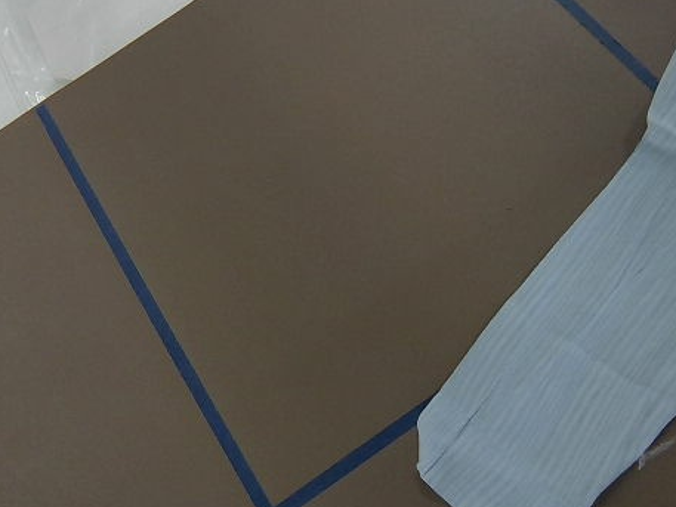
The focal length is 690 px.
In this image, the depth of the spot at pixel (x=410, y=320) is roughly 0.49 m.
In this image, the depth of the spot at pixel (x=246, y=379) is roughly 0.49 m.
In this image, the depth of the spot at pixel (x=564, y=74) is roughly 0.52 m.
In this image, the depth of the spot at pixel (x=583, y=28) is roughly 0.53 m.
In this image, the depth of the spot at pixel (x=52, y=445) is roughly 0.50 m.
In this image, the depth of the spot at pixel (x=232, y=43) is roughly 0.58 m.
